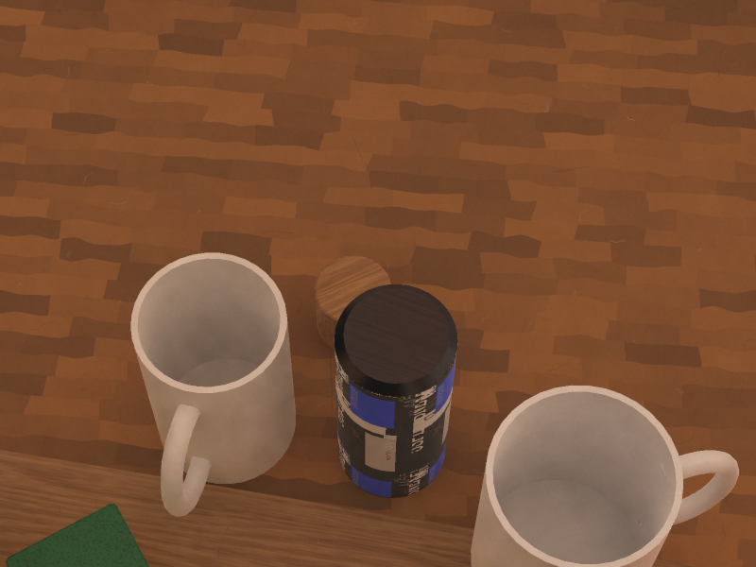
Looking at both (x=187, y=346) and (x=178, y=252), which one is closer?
(x=187, y=346)

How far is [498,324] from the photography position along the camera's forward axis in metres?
0.874

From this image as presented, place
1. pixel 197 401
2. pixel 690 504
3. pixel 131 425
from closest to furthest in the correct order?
pixel 197 401
pixel 690 504
pixel 131 425

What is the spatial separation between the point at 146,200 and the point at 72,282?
0.060 m

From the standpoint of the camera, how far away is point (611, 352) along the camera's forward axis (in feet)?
2.846

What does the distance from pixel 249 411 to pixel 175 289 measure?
6.7 cm

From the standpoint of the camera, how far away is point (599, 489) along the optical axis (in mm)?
822

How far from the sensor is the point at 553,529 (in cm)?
81.7

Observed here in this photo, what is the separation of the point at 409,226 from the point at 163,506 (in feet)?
0.655

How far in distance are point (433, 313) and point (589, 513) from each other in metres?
0.157

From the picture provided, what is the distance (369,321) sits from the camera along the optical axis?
725mm

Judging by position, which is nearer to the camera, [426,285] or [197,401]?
[197,401]

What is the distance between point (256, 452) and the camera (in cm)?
80.8

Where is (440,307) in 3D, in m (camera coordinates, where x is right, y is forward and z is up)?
(0.027, 0.730, -0.010)

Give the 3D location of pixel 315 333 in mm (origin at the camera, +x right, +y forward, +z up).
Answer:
(-32, 871, -26)

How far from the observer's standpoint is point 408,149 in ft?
3.024

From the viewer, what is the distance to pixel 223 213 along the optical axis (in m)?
0.903
